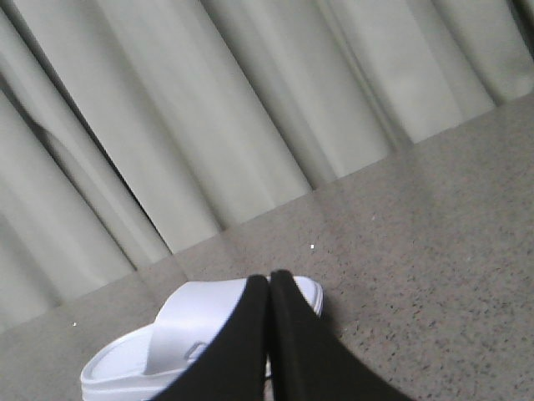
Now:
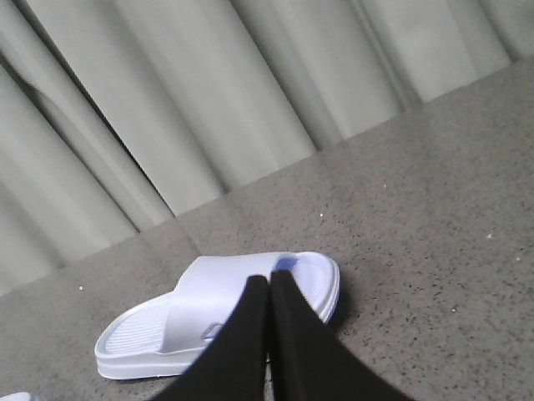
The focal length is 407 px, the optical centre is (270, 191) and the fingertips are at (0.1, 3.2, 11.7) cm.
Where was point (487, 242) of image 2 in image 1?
[466, 264]
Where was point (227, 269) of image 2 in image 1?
[214, 292]
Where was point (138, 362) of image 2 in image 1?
[123, 387]
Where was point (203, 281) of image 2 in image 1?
[190, 304]
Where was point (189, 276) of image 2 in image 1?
[176, 299]
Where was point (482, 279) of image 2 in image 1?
[460, 297]
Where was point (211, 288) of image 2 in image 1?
[197, 310]
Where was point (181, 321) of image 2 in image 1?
[165, 341]
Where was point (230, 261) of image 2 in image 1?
[217, 285]
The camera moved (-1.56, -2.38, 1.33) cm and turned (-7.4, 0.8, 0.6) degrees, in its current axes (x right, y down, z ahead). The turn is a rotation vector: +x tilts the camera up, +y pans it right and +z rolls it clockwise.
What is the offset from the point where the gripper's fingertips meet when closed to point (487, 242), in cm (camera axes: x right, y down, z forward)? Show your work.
In image 1: (466, 264)
Lens distortion: small
Without the rotation = (466, 264) rotated by (7.4, -0.8, -0.6) degrees = (457, 208)
Parallax in y = 208 - 242 = -34 px
Pixels from centre = 208 - 191 = 17 px
Depth = (focal length * move down - pixels from centre * move ahead) / parallax = (407 * (-2.38) - 17 * 1.33) / (-34) = (-968.66 - 22.61) / (-34) = -991.27 / (-34) = 29.2 cm
Right of the camera: about 15.4 cm
Down from the camera: about 3.6 cm
Offset = (right, down, depth) - fingertips = (15.4, 3.6, 29.2) - (0.1, 3.2, 11.7) = (15.3, 0.4, 17.5) cm
Between the fingers? no
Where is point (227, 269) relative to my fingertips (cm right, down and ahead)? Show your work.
In image 1: (214, 292)
Lens distortion: small
Without the rotation = (214, 292) rotated by (7.4, -0.8, -0.6) degrees = (210, 238)
Parallax in y = 238 - 269 = -31 px
Pixels from centre = 238 - 191 = 47 px
Depth = (focal length * move down - pixels from centre * move ahead) / parallax = (407 * (-2.38) - 47 * 1.33) / (-31) = (-968.66 - 62.51) / (-31) = -1031.17 / (-31) = 33.3 cm
Right of the camera = (x - centre x) * depth / focal length = (227 - 270) * 33.3 / 407 = -3.5 cm
Down from the camera = (y - centre y) * depth / focal length = (269 - 191) * 33.3 / 407 = 6.4 cm
Offset = (right, down, depth) - fingertips = (-3.5, 6.4, 33.3) - (0.1, 3.2, 11.7) = (-3.6, 3.2, 21.6) cm
Between the fingers? no
